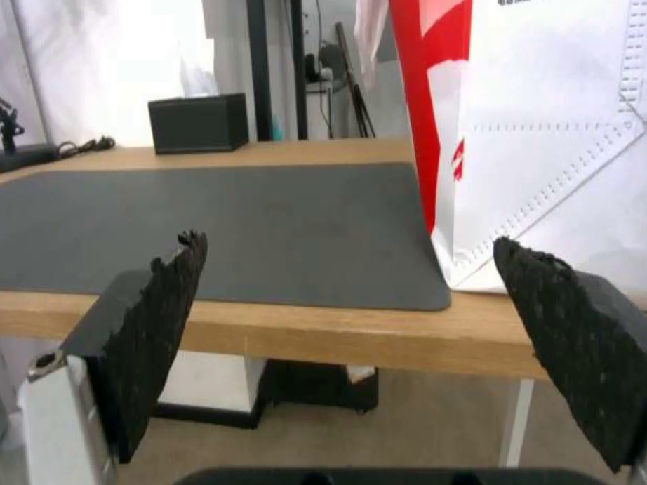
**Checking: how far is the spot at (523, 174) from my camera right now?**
230 mm

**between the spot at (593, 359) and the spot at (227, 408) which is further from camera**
the spot at (227, 408)

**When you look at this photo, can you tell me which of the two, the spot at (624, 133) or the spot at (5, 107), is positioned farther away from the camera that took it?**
the spot at (5, 107)

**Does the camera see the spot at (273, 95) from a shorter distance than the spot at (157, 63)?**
no

